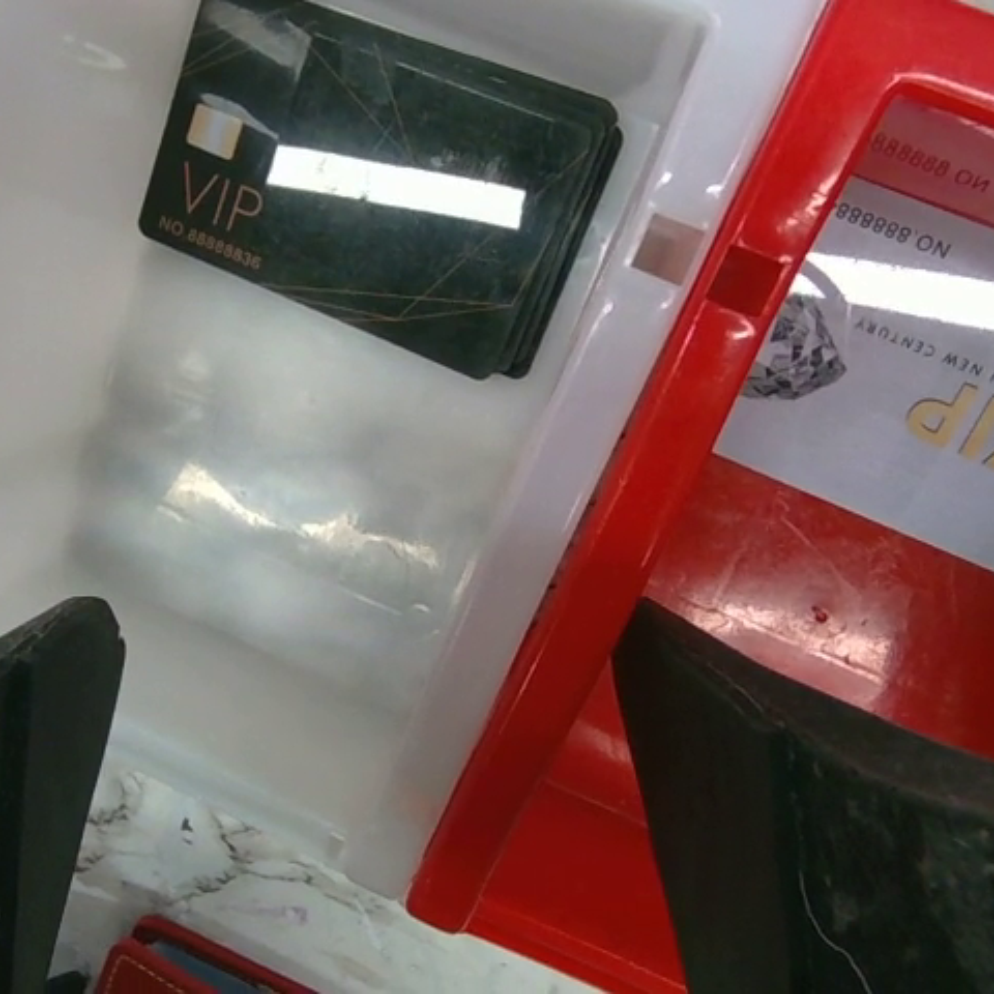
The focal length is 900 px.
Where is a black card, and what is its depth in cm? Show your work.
Location: (377, 177)
Edges: (170, 115), (574, 250)
Apparent span = √((574 − 170)² + (250 − 115)²) = 426 px
Actual span ≈ 9.0 cm
Distance from the camera = focal length × actual span ÷ apparent span = 900 × 9.0 ÷ 426 = 19.0 cm
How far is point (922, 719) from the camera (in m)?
0.19
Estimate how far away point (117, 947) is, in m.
0.25
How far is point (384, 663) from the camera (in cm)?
22.0
